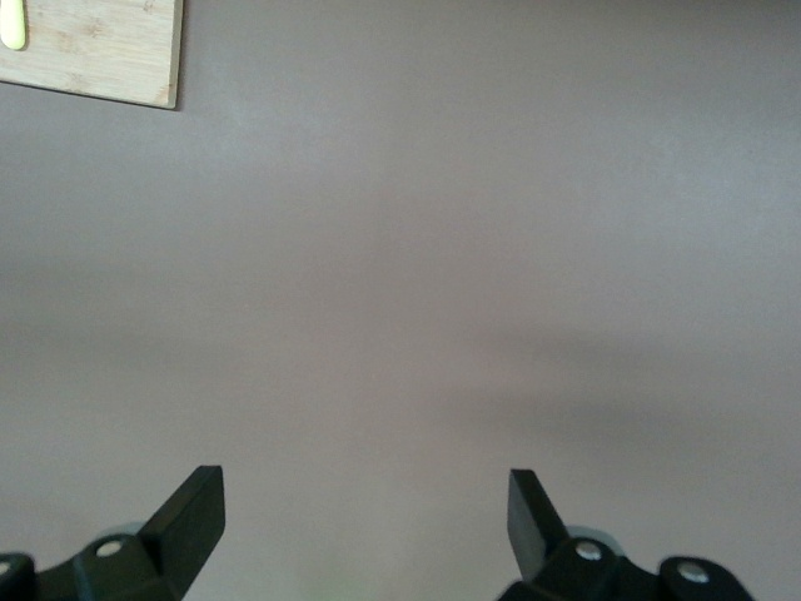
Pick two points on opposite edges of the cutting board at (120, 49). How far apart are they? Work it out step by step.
True span ≈ 16.0 cm
Edge pixels: (28, 43), (178, 54)
Span in the image = √((178 − 28)² + (54 − 43)²) = 150 px
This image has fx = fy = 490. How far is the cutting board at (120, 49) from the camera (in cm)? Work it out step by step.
Depth = focal length × true span ÷ span in the image = 490 × 16.0 ÷ 150 = 52.3 cm
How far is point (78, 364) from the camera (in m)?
0.589
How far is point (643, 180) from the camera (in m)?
0.525
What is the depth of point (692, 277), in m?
0.544
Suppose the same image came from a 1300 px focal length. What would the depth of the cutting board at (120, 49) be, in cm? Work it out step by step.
Depth = focal length × true span ÷ span in the image = 1300 × 16.0 ÷ 150 = 138.7 cm
